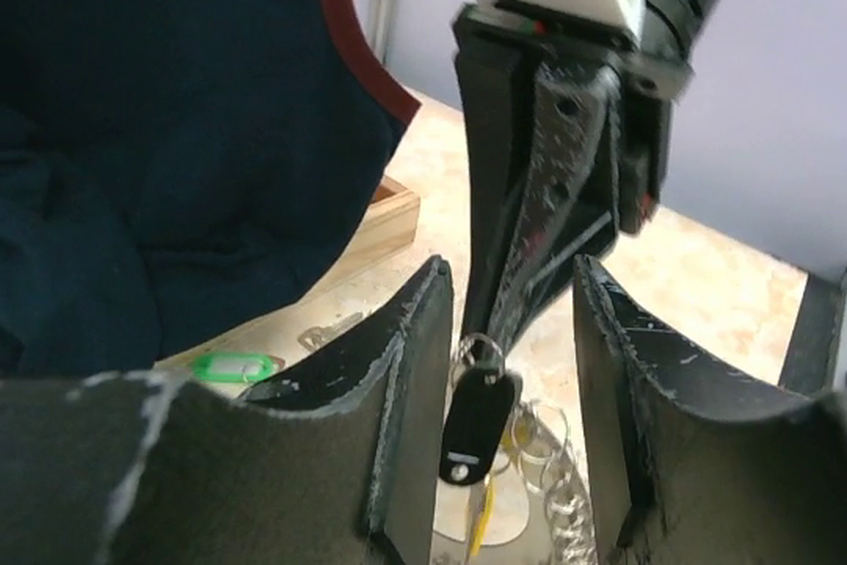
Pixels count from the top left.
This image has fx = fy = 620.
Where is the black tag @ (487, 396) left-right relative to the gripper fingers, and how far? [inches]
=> left: 0.4 inches
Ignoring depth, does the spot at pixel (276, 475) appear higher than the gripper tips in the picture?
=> no
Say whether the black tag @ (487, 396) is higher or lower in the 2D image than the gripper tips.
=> lower
